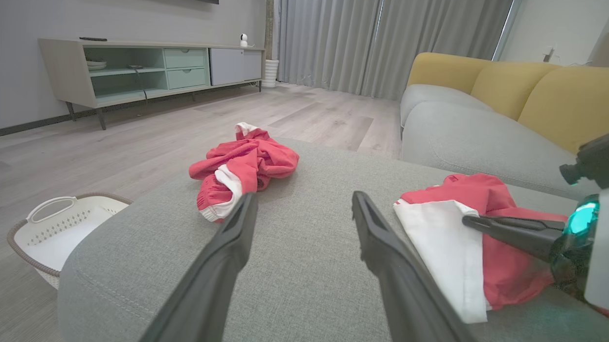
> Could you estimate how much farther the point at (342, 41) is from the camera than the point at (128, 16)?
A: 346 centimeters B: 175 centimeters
B
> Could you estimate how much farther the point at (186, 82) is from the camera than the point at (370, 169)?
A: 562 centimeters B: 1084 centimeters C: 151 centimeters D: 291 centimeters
C
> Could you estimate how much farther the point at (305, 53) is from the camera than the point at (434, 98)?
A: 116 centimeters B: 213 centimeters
B
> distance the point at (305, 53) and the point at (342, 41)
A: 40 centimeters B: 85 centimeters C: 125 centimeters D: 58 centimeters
D
